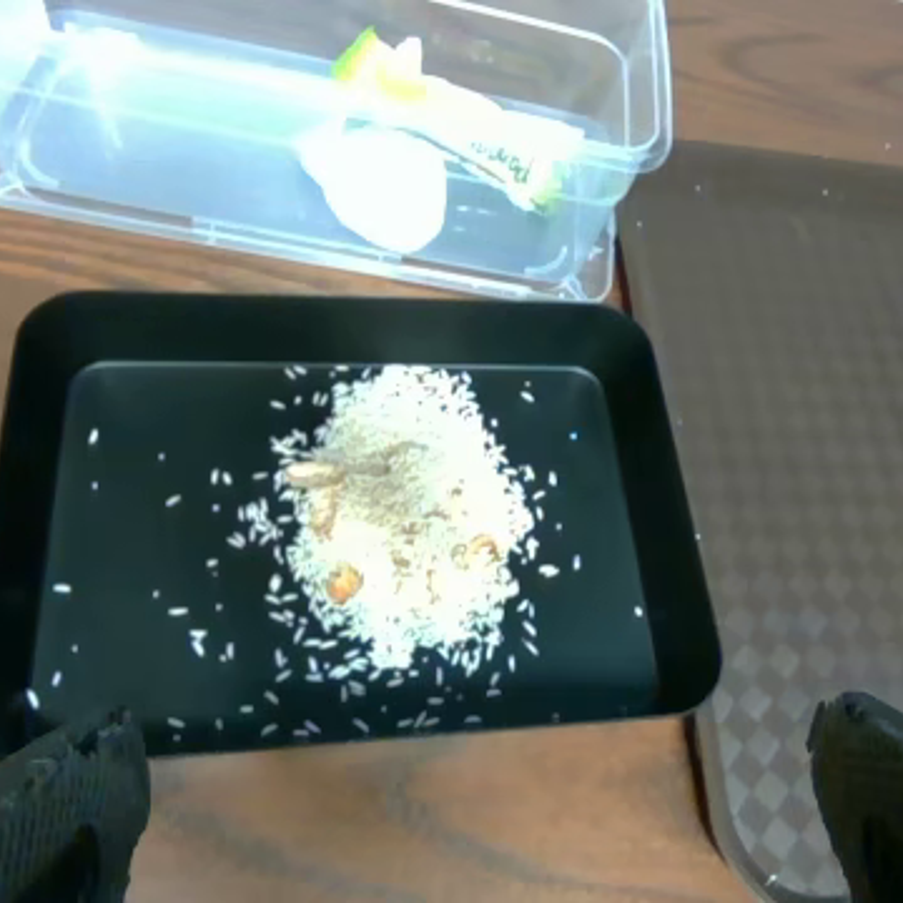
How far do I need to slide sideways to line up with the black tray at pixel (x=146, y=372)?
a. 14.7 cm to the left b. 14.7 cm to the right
a.
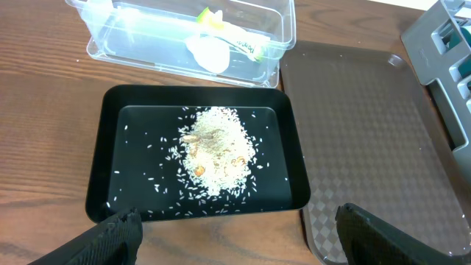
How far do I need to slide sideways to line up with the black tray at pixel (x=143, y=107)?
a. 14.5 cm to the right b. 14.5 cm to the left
b.
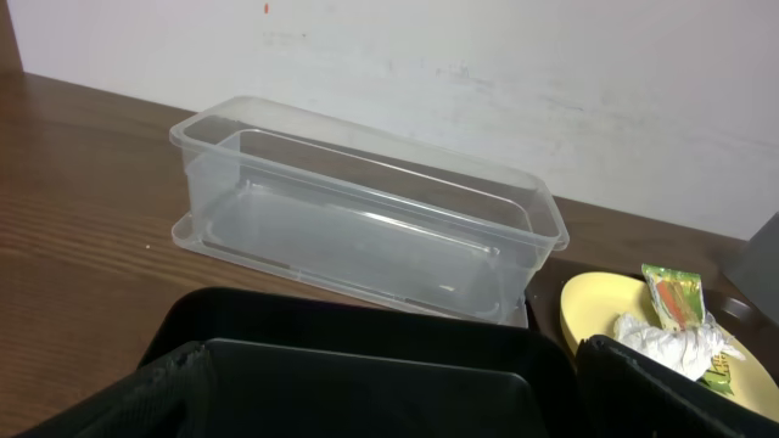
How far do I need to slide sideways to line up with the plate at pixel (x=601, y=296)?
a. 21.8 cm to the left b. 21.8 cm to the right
b.
